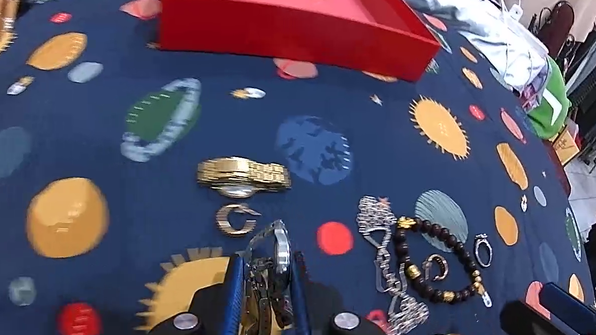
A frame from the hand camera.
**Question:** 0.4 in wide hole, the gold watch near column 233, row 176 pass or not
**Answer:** no

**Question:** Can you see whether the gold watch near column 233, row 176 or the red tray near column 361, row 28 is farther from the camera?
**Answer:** the red tray

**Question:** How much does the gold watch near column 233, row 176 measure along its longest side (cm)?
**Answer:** about 5.0 cm

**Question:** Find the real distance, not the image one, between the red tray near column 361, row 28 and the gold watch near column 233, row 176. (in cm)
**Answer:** about 15.9 cm

